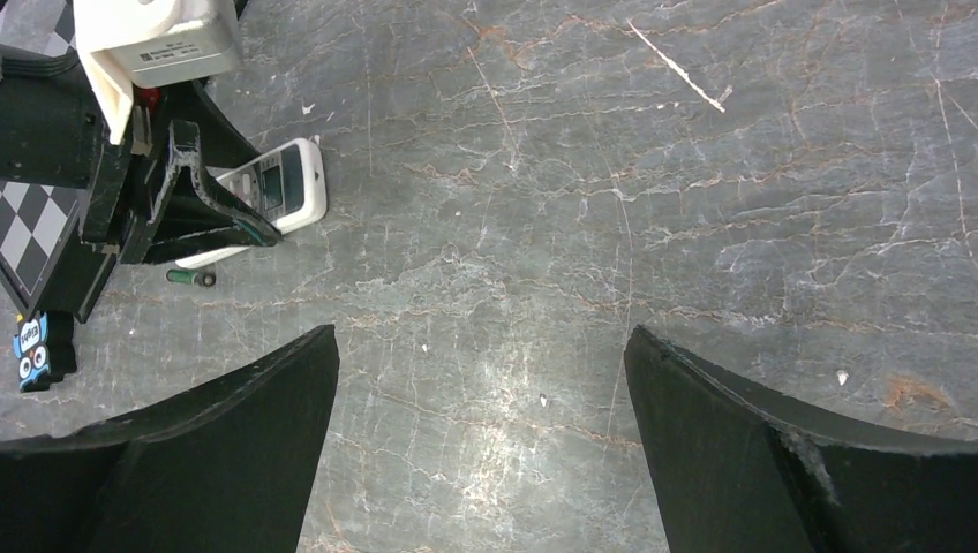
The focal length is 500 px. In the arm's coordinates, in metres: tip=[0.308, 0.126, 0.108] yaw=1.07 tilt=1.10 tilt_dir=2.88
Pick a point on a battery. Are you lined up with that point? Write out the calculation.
Battery: at (190, 278)
Where the gripper would land if it went straight down: (569, 342)
Offset right in the picture ≈ -0.278 m
Offset up in the picture ≈ 0.050 m
Picture right, in the arm's axes = (cos(yaw), sin(yaw)) = (cos(1.07), sin(1.07)) = (0.480, 0.877)
Picture up, in the arm's axes = (-sin(yaw), cos(yaw)) = (-0.877, 0.480)
Move = offset right × picture right + offset up × picture up = -0.278 × (0.480, 0.877) + 0.050 × (-0.877, 0.480) = (-0.177, -0.220) m
Goal = tip + move = (0.308, 0.126) + (-0.177, -0.220) = (0.131, -0.094) m
Length of the move = √((-0.177)² + (-0.220)²) = 0.282 m
Lined up (within 0.02 m)? 0.282 ≥ 0.02, so no
